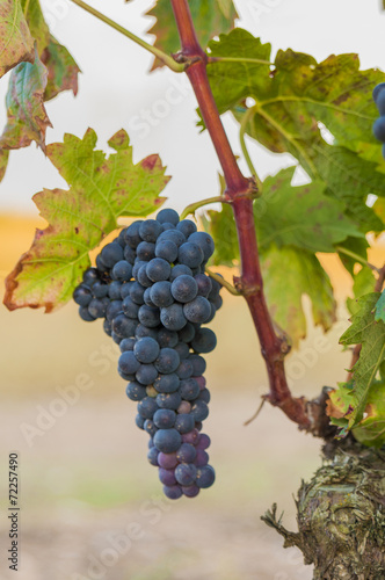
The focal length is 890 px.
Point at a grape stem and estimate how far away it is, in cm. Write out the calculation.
Location: (223, 282)
Opposite edges: (204, 268), (241, 295)
Size in the image = sqrt((241 - 204)^2 + (295 - 268)^2) = 46 px
Actual size: about 2.6 cm
Distance from the camera = focal length * actual size / size in the image = 890 * 2.6 / 46 = 50.3 cm
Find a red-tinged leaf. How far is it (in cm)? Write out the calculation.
Location: (59, 70)
Opposite edges: (52, 36), (62, 91)
Size in the image = sqrt((62 - 52)^2 + (91 - 36)^2) = 56 px
Actual size: about 3.6 cm
Distance from the camera = focal length * actual size / size in the image = 890 * 3.6 / 56 = 57.2 cm
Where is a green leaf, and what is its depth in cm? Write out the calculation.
Location: (81, 215)
Opposite edges: (16, 307), (128, 136)
Size in the image = sqrt((128 - 16)^2 + (307 - 136)^2) = 204 px
Actual size: about 12.3 cm
Distance from the camera = focal length * actual size / size in the image = 890 * 12.3 / 204 = 53.7 cm
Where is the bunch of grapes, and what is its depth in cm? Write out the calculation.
Location: (161, 336)
Opposite edges: (143, 220), (184, 494)
Size in the image = sqrt((184 - 143)^2 + (494 - 220)^2) = 277 px
Actual size: about 15.6 cm
Distance from the camera = focal length * actual size / size in the image = 890 * 15.6 / 277 = 50.1 cm
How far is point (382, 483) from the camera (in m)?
0.53
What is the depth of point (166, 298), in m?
0.48
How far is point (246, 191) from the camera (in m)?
0.52
